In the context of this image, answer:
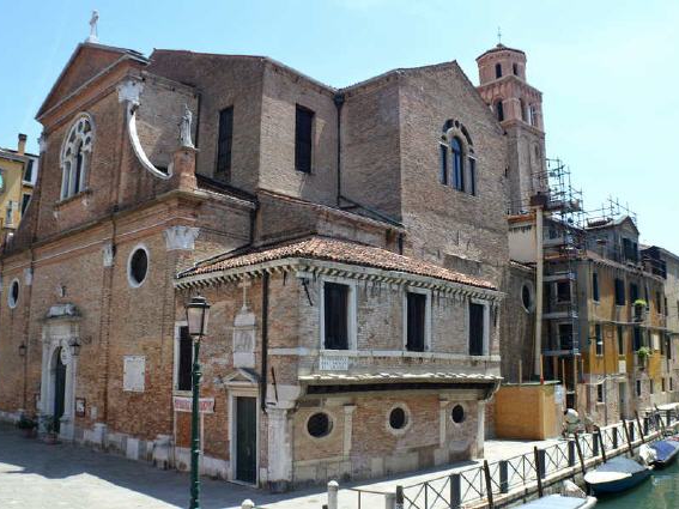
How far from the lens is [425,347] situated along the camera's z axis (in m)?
16.3

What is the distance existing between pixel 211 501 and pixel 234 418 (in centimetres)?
228

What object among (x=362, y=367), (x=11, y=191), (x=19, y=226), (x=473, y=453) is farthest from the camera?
(x=11, y=191)

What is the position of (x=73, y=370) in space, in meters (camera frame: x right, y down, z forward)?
(-8.35, 3.65, 20.28)

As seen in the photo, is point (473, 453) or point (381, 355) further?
point (473, 453)

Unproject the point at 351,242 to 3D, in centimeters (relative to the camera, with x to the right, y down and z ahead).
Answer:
(34, -34, 1804)

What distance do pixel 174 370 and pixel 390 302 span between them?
5.77 metres

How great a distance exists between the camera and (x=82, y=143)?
22252 mm

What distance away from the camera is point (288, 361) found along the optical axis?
13.5 m

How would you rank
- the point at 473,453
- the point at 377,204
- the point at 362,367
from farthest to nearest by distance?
the point at 377,204 > the point at 473,453 > the point at 362,367

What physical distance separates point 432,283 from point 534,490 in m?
5.49

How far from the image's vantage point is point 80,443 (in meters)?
19.5

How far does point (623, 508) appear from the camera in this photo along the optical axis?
1635cm

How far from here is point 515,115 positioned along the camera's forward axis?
4499 centimetres

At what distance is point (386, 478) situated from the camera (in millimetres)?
14947

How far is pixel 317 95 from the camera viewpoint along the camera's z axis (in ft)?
74.3

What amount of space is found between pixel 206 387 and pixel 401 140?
10.6 m

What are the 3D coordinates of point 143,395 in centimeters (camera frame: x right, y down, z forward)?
(-523, 377, 1718)

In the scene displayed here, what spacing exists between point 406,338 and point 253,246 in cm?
522

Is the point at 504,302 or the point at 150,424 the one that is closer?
the point at 150,424

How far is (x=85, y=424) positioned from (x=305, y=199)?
383 inches

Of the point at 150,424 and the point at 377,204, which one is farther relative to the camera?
the point at 377,204

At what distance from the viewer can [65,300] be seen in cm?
2151
